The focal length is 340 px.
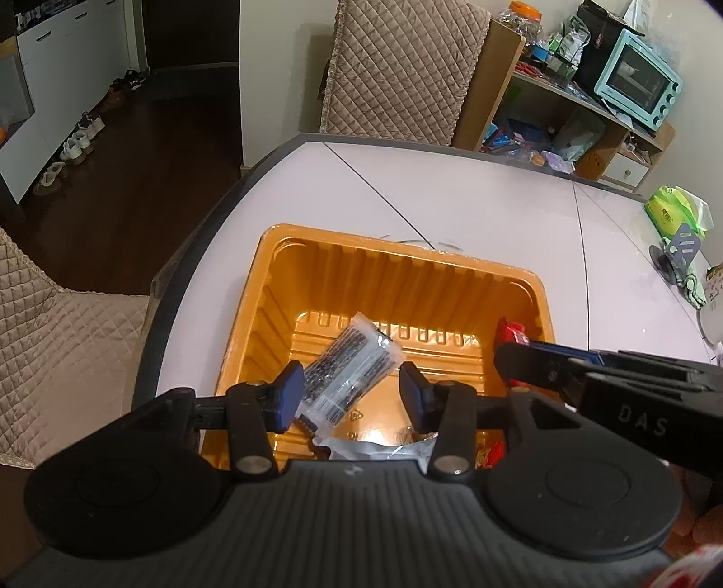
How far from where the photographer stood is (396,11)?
684 millimetres

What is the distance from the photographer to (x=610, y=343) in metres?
0.302

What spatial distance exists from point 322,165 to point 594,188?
512mm

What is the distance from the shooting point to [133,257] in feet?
3.599

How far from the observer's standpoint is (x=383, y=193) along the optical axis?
36.4cm

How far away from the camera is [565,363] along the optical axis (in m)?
0.119

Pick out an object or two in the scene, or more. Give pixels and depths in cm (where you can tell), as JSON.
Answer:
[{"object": "small blue oven", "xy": [637, 84]}, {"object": "see-through snack packet", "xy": [352, 367]}, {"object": "orange tray", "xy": [398, 267], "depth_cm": 23.3}]

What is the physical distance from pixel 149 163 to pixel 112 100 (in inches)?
36.90

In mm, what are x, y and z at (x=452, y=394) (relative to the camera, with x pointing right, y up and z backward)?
(31, -33, -98)

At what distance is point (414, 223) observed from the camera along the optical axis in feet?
1.132

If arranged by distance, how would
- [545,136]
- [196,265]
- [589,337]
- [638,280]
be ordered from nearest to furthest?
1. [196,265]
2. [589,337]
3. [638,280]
4. [545,136]

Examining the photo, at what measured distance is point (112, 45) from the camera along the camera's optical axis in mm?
1455

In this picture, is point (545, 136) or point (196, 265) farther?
point (545, 136)

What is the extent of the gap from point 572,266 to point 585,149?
103.7 centimetres

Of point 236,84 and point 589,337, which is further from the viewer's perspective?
point 236,84

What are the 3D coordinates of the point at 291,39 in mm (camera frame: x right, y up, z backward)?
(-209, 843, -911)

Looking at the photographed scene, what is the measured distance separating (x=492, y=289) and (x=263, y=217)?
0.721ft

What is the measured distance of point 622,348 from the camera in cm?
30.1
